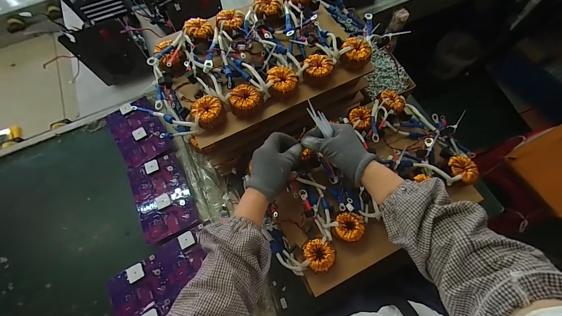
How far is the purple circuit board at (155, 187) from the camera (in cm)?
60.3
